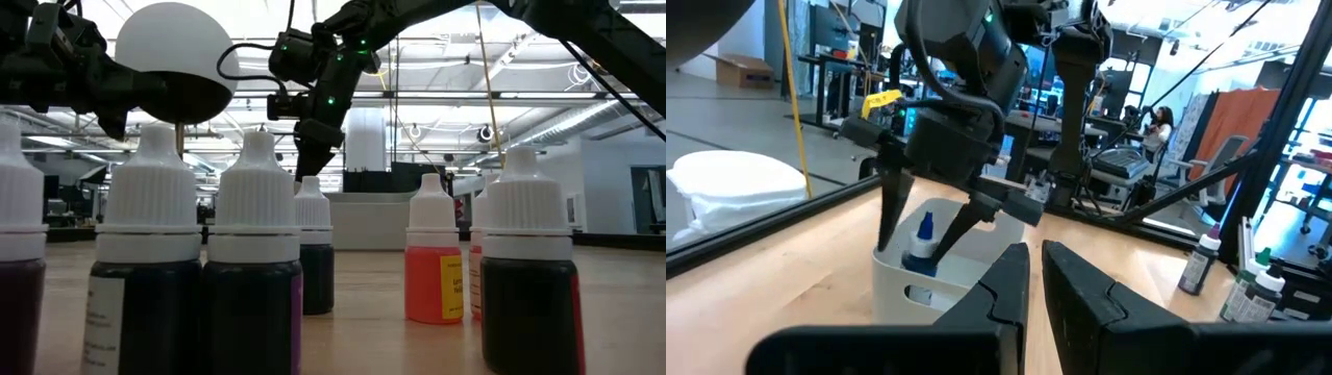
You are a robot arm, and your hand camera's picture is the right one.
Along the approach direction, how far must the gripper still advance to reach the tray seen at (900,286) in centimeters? 15.5 cm
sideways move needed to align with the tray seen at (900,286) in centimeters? 10.0 cm to the left
